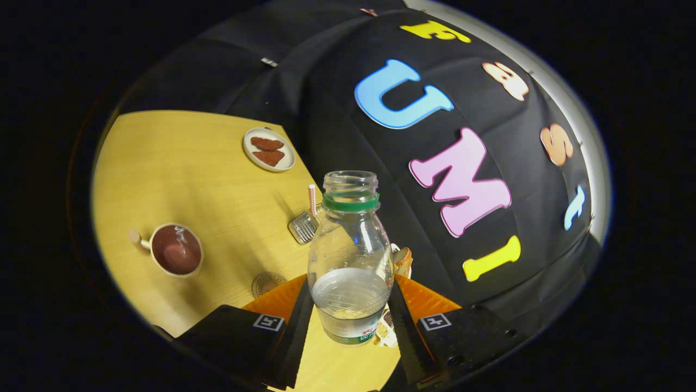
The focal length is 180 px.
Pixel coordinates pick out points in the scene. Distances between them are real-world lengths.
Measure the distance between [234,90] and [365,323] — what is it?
117.0 centimetres

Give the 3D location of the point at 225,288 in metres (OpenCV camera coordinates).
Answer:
(-0.235, 0.181, 0.232)

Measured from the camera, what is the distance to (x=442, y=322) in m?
0.060

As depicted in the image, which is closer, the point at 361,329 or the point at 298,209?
the point at 361,329

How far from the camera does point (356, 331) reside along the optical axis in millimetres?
110

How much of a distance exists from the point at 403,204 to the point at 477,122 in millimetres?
453

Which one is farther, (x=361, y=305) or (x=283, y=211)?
(x=283, y=211)

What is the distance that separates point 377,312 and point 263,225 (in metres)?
0.378

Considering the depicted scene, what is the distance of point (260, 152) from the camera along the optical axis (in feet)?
1.641

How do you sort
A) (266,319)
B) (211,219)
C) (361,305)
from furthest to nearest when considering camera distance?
1. (211,219)
2. (361,305)
3. (266,319)

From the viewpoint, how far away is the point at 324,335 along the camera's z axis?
0.307m

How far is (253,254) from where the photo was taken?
12.98 inches

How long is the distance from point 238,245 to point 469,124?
30.96 inches

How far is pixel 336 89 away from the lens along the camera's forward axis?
594 millimetres

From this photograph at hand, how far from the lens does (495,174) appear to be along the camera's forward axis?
1.548 ft

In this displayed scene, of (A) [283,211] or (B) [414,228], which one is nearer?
(A) [283,211]

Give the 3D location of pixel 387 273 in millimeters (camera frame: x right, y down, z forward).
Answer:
(23, 52, 105)

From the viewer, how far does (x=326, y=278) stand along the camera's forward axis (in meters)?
0.100

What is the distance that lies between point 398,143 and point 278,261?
21.71 inches

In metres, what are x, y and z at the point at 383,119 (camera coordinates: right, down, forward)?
(0.113, -0.342, 0.564)

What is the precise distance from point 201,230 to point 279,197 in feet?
0.867

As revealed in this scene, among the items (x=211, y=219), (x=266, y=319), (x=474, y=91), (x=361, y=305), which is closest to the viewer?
(x=266, y=319)

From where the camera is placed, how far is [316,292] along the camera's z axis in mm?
104
